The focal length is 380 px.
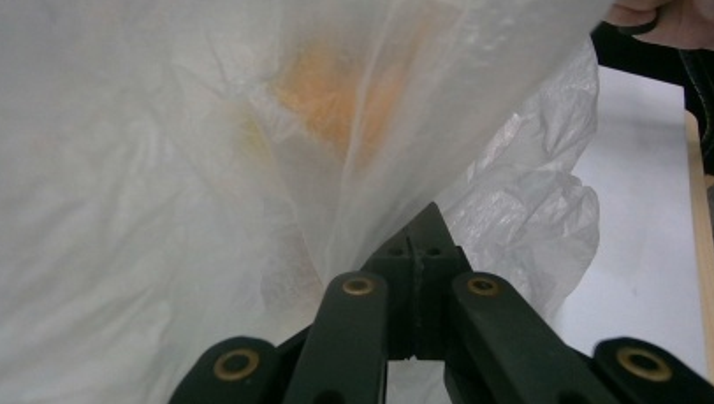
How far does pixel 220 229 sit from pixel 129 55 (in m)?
0.16

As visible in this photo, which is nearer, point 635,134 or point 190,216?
point 190,216

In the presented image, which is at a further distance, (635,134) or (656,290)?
(635,134)

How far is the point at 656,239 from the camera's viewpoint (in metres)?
0.27

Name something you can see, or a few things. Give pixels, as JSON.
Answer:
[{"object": "film", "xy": [166, 165]}]

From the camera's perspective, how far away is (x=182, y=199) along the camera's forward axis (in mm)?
242

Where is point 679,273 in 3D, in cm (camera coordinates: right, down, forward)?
(21.5, 4.7, 24.9)

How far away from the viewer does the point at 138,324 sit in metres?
0.21

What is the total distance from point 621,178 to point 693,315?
0.411ft

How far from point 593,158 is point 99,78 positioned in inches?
15.73

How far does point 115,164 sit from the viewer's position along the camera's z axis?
252 mm

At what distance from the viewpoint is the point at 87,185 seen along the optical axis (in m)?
0.24

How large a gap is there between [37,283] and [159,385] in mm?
92

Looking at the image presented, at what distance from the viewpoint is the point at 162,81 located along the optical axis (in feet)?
0.90

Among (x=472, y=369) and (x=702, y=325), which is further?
(x=702, y=325)

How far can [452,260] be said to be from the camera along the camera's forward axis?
3.17 inches

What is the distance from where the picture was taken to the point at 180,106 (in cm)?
26.8

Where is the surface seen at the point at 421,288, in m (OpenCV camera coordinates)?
(0.013, 0.018, 0.080)
